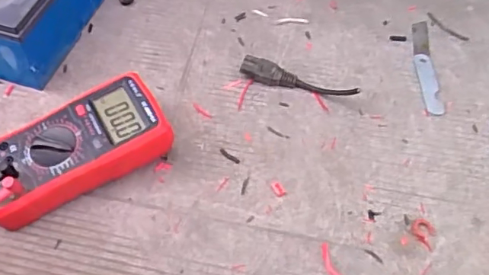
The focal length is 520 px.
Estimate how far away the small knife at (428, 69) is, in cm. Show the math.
Edge pixels: (415, 23), (435, 116)
Physical span across the view ≈ 11.2 cm
Span in pixels = √((435 - 415)² + (116 - 23)²) = 95 px
Depth = focal length · physical span / span in pixels = 520 · 11.2 / 95 = 61.3 cm
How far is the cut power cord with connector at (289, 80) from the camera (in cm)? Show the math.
Edge pixels: (243, 58), (357, 94)
Physical span across the view ≈ 13.6 cm
Span in pixels = √((357 - 243)² + (94 - 58)²) = 120 px
Depth = focal length · physical span / span in pixels = 520 · 13.6 / 120 = 58.9 cm
